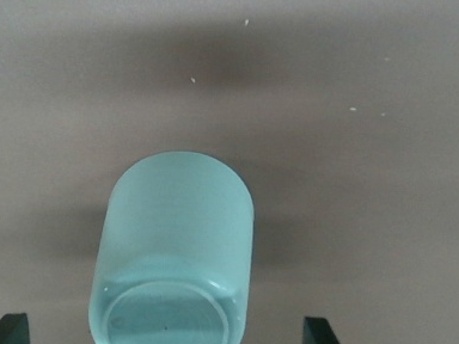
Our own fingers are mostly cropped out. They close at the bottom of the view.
1. Tell me how far the end effector's fingertips are from the light blue cup at pixel (170,286). In centimetres, please.
2.0
